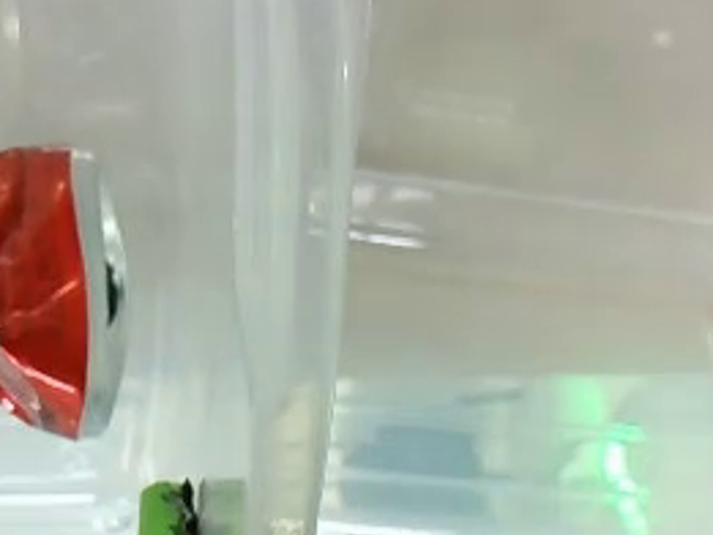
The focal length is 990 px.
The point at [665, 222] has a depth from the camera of 0.317 metres.
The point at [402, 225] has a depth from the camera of 0.307 metres.
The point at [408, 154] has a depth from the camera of 0.295 metres.
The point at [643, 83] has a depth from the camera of 0.292 metres.
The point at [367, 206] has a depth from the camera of 0.302 metres.
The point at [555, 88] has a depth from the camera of 0.290 metres.
